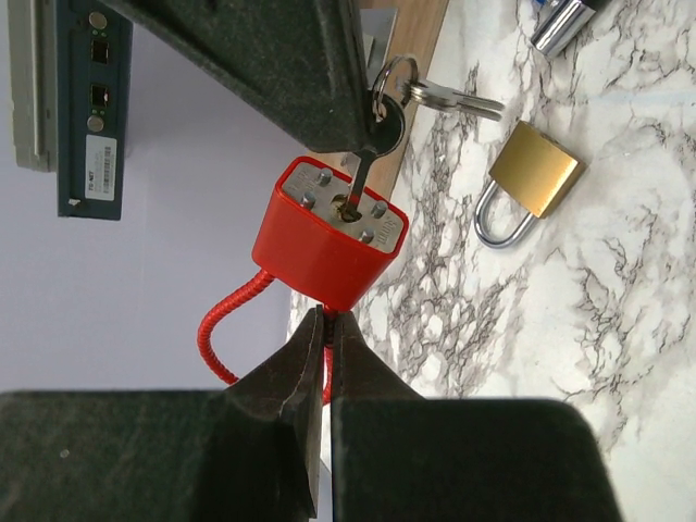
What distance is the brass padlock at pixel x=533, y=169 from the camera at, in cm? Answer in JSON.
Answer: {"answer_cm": 32.9}
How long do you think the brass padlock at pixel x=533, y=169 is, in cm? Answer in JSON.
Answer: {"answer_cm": 10.1}
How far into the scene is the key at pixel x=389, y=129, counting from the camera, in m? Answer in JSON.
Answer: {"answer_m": 0.091}
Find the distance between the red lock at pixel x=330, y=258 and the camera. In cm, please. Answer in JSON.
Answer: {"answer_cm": 10.8}
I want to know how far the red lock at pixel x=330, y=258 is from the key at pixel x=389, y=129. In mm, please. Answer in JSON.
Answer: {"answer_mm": 35}
